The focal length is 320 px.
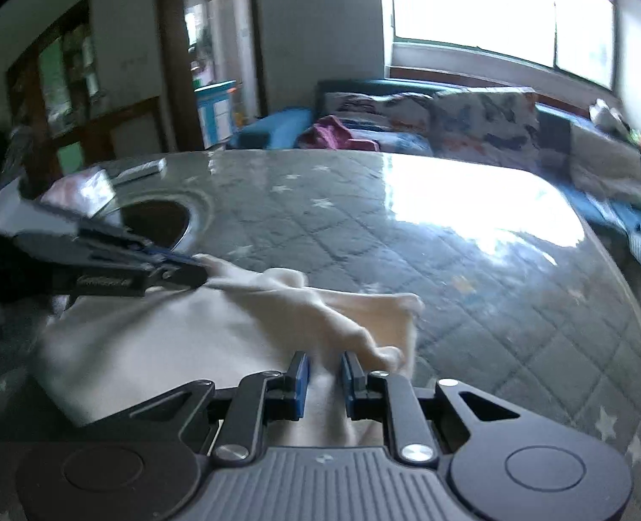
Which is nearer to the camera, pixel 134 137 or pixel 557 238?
pixel 557 238

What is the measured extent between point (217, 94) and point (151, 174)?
287.2 centimetres

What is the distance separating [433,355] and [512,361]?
0.057 metres

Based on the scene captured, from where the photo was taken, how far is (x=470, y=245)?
0.934ft

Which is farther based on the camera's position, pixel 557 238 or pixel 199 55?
pixel 199 55

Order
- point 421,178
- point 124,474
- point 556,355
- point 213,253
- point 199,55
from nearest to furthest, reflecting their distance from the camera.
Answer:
point 124,474 < point 556,355 < point 213,253 < point 421,178 < point 199,55

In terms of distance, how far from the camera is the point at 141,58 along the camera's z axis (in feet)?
6.000

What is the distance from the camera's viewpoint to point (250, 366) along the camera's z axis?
15.5cm

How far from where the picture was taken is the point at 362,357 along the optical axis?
147 mm

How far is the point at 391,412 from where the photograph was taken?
0.070 m

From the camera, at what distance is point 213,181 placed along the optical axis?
0.460 metres

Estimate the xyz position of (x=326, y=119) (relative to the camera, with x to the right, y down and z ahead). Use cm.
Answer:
(2.8, -71.2, 149.3)

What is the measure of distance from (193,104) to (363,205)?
244.7 cm

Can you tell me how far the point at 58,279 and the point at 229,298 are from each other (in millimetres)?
117

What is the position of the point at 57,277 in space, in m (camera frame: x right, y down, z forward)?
(-0.129, 0.005, 0.116)

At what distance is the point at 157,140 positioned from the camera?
2198 mm

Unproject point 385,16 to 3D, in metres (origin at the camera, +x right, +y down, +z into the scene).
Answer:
(0.378, -1.471, 1.459)

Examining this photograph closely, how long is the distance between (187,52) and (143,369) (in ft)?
8.745

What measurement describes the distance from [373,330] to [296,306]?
53 millimetres

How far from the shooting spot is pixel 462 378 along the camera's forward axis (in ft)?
0.560

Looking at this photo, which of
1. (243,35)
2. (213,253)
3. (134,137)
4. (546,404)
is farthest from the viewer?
(243,35)

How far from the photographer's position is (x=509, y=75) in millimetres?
1821
